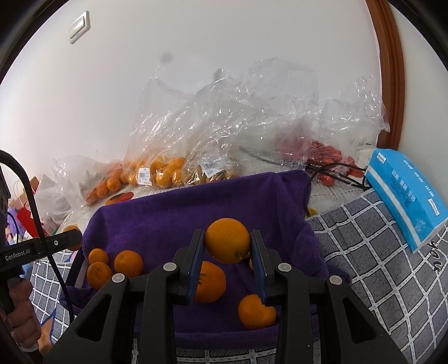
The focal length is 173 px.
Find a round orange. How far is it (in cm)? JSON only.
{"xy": [227, 241], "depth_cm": 10.4}
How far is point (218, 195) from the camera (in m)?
0.257
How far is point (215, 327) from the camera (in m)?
0.127
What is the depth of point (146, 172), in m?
0.340
